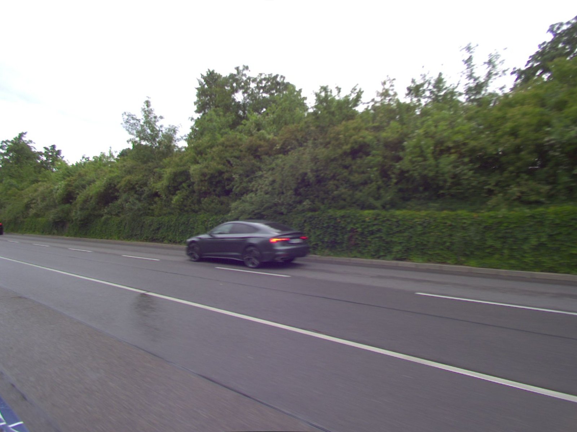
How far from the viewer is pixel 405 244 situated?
11031 mm

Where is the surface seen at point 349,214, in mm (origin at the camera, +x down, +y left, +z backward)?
(-40, -2079, -12406)

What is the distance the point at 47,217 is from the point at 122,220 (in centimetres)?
1526

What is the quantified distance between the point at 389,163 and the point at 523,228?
188 inches

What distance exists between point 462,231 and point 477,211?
35.5 inches

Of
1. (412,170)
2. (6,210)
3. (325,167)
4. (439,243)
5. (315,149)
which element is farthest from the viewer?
(6,210)

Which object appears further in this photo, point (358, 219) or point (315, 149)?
point (315, 149)

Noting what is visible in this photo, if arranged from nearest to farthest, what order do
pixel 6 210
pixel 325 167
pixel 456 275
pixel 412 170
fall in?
pixel 456 275, pixel 412 170, pixel 325 167, pixel 6 210

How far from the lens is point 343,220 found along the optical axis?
41.1ft

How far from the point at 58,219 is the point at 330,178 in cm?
2619

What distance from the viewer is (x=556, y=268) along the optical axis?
8.67m

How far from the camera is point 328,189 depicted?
1363 centimetres

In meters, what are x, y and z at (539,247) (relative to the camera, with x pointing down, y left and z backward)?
(0.74, -6.07, -9.02)

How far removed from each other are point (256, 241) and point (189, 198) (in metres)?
10.1

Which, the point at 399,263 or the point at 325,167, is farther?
the point at 325,167

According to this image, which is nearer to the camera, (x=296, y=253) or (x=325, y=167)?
(x=296, y=253)

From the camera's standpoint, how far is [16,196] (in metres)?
43.1

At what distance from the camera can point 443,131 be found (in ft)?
38.3

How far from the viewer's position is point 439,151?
11372 mm

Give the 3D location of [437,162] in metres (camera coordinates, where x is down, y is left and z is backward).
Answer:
(-1.55, -4.45, -10.99)

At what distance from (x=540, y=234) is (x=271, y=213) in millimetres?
8726

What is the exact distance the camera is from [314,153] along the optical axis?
1384 cm

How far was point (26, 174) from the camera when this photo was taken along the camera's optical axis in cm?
4620
